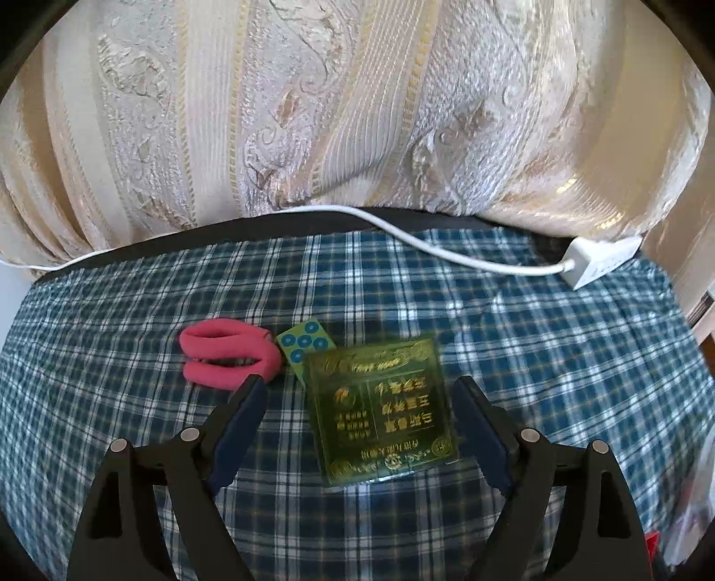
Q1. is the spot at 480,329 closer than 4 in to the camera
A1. No.

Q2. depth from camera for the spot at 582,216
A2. Roughly 7.6 in.

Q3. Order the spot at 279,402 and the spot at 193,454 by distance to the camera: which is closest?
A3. The spot at 193,454.

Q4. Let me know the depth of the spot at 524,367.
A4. Roughly 6.6 in.

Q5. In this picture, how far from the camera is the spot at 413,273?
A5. Roughly 9.0 in.

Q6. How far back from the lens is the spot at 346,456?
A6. Roughly 4.2 in.

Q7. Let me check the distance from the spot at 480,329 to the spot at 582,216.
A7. Roughly 6.6 in.

